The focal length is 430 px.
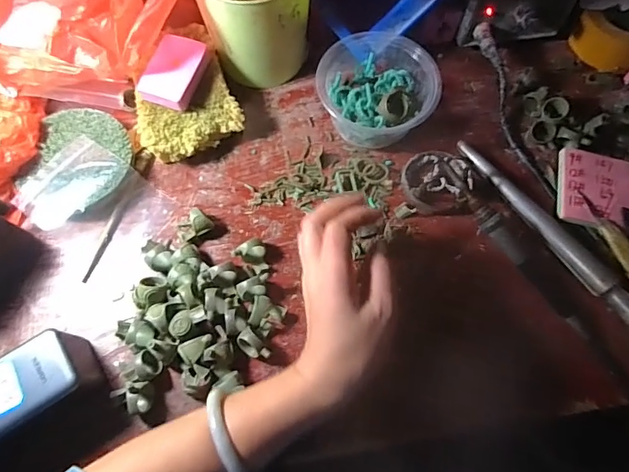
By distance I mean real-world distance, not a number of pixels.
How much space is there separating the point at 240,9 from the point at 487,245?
12.20 inches

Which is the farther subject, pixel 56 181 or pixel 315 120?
pixel 315 120

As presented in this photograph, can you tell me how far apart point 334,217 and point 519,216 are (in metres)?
0.205

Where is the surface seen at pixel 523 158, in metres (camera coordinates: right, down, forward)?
(0.214, -0.079, 0.438)

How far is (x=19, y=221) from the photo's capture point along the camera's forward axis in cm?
40.3

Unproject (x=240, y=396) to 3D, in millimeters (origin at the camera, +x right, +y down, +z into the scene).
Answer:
(-51, 112, 297)

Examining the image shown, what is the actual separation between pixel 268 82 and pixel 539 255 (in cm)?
32.2

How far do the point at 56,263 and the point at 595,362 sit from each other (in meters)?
0.495

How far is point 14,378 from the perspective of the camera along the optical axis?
31.5 cm

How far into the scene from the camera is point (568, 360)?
14.68 inches

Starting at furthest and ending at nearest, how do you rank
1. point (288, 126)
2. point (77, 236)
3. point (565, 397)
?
1. point (288, 126)
2. point (77, 236)
3. point (565, 397)

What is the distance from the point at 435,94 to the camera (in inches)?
15.63

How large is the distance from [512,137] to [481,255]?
0.462ft

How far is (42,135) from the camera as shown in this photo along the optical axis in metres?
0.416

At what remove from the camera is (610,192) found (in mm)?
410

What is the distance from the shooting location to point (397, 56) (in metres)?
0.429

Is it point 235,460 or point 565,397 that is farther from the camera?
point 565,397

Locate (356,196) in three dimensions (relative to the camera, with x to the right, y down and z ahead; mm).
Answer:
(33, -31, 336)

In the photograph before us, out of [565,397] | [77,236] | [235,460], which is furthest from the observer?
[77,236]

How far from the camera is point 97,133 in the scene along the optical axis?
42.1cm

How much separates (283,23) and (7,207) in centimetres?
30.2

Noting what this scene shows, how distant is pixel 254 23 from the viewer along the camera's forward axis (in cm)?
38.1
